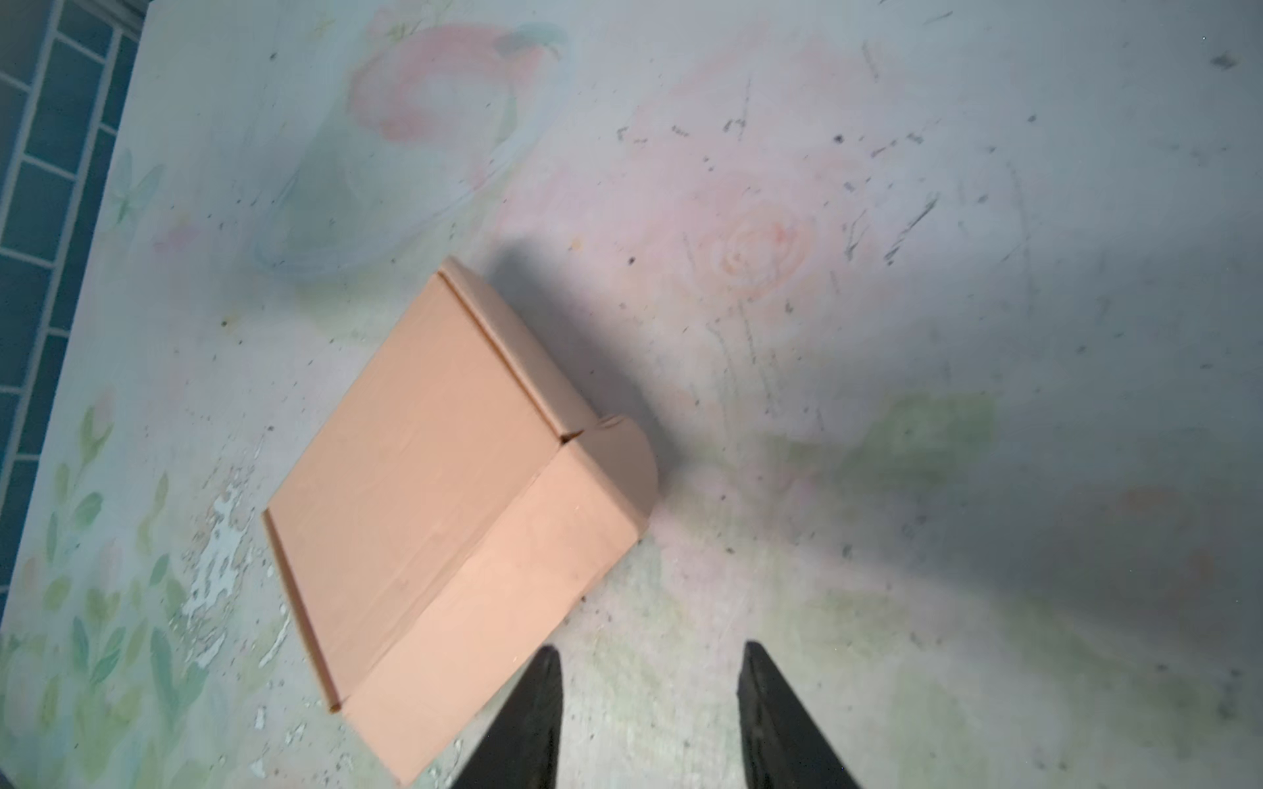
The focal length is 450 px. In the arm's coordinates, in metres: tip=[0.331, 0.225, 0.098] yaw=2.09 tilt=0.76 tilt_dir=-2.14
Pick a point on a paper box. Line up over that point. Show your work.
Paper box: at (462, 500)
Where the gripper would land: (728, 594)
Gap right in the image ≈ -0.091 m
Gap up in the image ≈ 0.034 m
Image right, in the arm's axes = (cos(yaw), sin(yaw)) = (cos(2.09), sin(2.09)) = (-0.496, 0.868)
Image up, in the arm's axes = (-sin(yaw), cos(yaw)) = (-0.868, -0.496)
Move = gap right · image right + gap up · image up = -0.091 · (-0.496, 0.868) + 0.034 · (-0.868, -0.496) = (0.016, -0.096) m
Goal = tip + move = (0.331, 0.225) + (0.016, -0.096) = (0.347, 0.129) m
Distance to move = √(0.016² + (-0.096)²) = 0.097 m
Lined up to begin with (within 0.02 m)? 0.097 ≥ 0.02, so no
